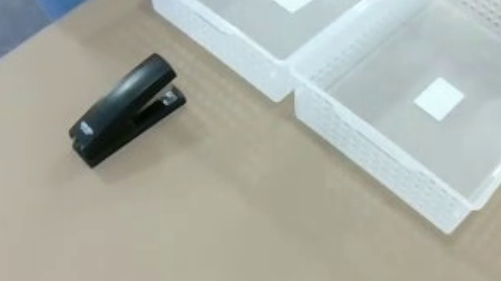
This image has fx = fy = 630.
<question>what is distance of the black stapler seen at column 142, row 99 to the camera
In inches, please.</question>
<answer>I'd estimate 22.3 in.</answer>
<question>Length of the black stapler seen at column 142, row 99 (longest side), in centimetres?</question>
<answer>close to 11.8 cm</answer>
